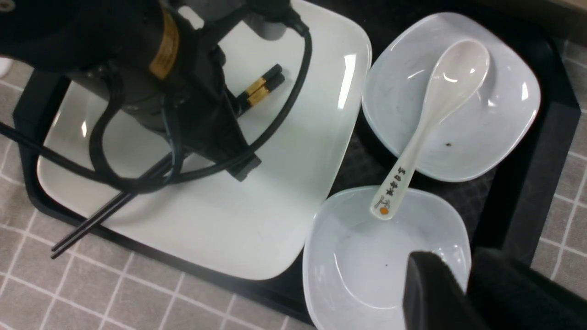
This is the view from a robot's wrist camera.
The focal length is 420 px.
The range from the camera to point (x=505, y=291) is nine centimetres.
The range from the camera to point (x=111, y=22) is seventeen centimetres.
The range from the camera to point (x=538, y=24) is thirty-six centimetres.
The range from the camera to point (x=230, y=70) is thirty-seven centimetres.
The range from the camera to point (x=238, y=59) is thirty-seven centimetres.
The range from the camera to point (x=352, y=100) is thirty-six centimetres.
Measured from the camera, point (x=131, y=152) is thirty-six centimetres away.
